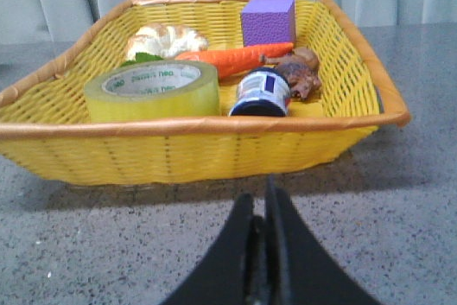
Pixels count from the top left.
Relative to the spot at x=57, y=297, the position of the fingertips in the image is higher.
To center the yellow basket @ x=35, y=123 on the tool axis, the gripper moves 14 cm left and 3 cm down.
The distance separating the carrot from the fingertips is 37 cm.
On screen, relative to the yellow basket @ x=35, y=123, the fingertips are lower.
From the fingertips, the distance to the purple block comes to 42 cm.
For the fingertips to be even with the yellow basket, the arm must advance 14 cm.
